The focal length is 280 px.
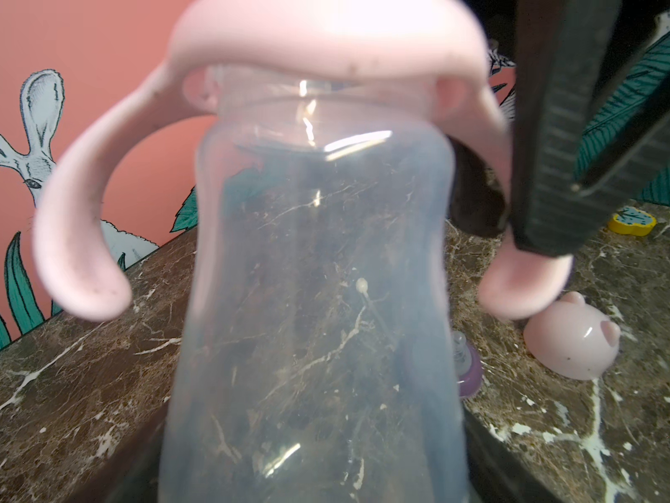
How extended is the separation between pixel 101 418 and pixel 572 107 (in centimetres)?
42.4

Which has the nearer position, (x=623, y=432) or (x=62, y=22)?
(x=623, y=432)

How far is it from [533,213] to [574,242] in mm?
14

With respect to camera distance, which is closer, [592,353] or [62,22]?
[592,353]

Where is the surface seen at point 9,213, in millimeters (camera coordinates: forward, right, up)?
(336, -445, 48)

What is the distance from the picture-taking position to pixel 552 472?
25.5 centimetres

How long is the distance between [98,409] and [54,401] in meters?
0.063

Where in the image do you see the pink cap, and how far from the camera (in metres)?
[575, 340], 0.295 metres

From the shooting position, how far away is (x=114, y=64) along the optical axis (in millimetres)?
379

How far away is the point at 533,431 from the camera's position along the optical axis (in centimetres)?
27.6

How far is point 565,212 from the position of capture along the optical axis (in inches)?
2.75

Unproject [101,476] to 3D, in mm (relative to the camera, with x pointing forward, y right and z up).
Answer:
(57, -51, -46)

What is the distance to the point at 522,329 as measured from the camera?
13.71 inches

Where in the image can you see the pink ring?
(323, 39)

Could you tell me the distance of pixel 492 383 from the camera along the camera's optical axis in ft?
1.007

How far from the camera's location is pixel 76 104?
0.359 m

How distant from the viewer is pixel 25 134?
1.071ft

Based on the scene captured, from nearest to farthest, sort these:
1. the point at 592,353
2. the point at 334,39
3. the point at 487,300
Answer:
1. the point at 334,39
2. the point at 487,300
3. the point at 592,353

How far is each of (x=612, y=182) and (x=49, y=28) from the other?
55.2 centimetres
